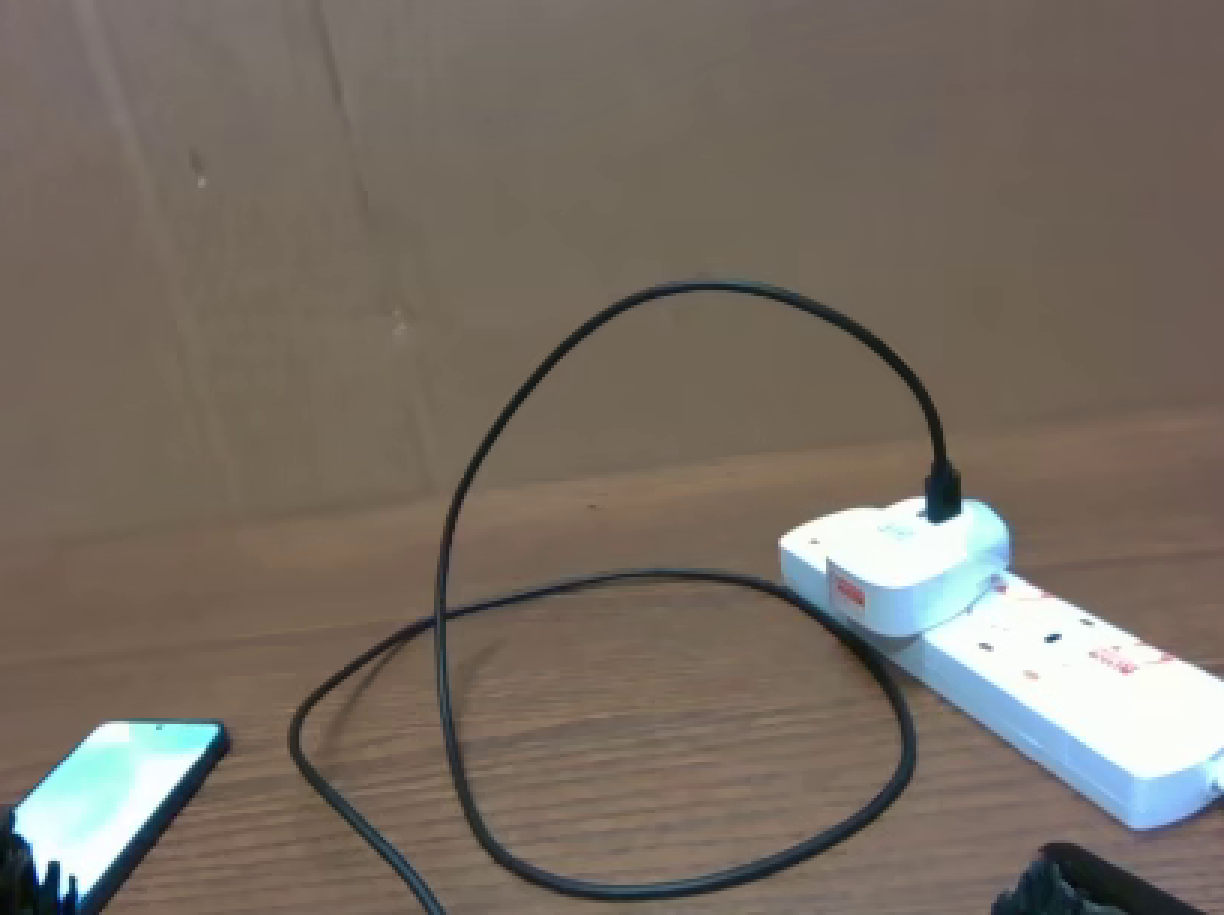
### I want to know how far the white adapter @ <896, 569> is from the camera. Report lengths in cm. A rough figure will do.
Approx. 38 cm.

